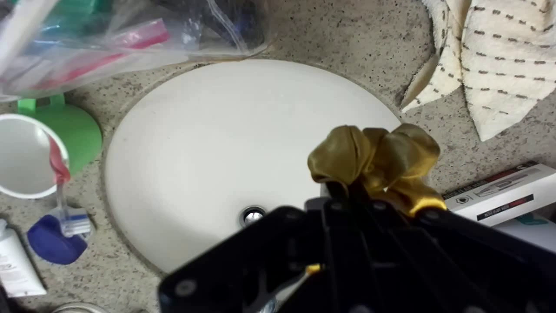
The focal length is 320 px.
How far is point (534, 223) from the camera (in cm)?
42.1
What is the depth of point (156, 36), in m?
0.237
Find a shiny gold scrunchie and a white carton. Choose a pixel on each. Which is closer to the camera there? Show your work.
Shiny gold scrunchie: pixel (375, 157), depth ≈ 16.2 cm
White carton: pixel (516, 191), depth ≈ 40.0 cm
Compare the depths: 16.2 < 40.0
Closer to the camera: shiny gold scrunchie
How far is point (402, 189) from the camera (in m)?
0.148
